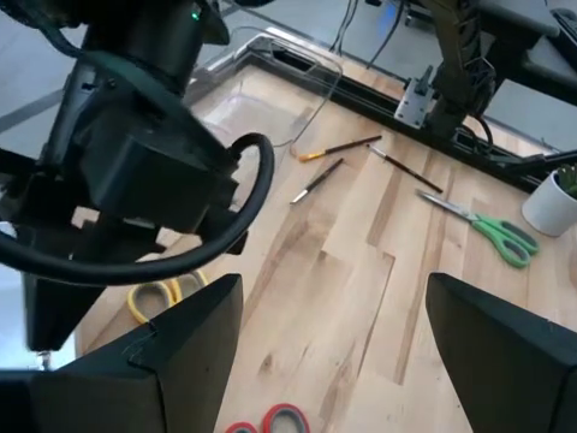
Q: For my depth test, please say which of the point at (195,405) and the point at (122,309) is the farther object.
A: The point at (122,309) is further.
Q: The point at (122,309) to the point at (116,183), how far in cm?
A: They're about 24.7 centimeters apart.
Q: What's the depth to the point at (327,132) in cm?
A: 62.3 centimeters.
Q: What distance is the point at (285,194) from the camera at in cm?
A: Its depth is about 50.9 centimeters.
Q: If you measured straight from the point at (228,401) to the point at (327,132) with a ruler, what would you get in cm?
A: Best guess: 42.9 centimeters.
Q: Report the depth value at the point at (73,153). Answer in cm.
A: About 18.2 centimeters.
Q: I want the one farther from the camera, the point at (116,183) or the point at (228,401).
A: I'd go with the point at (228,401).
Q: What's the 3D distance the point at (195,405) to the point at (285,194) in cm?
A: Just about 44.2 centimeters.
